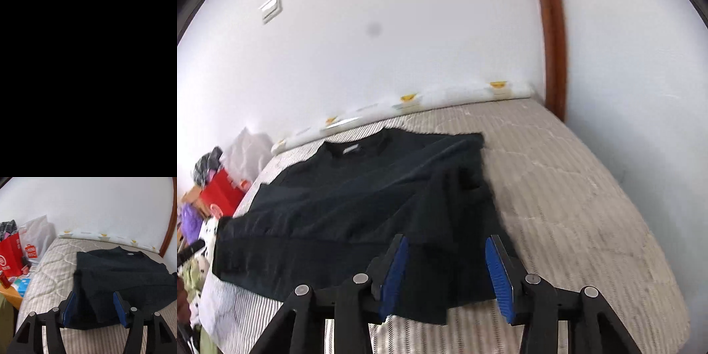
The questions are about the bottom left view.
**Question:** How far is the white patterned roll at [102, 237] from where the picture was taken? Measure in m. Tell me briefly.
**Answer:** 0.535m or so.

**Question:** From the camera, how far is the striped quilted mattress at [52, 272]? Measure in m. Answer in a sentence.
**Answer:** Its depth is about 0.271m.

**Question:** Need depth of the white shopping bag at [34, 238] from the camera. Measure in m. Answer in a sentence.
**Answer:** I'd estimate 0.408m.

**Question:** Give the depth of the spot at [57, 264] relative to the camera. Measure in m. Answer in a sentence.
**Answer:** It's 0.306m away.

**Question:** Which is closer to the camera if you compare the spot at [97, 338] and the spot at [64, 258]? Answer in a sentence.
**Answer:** The spot at [97, 338] is the nearer one.

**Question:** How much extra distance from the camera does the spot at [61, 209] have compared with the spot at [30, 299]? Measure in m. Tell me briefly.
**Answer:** Close to 0.261m.

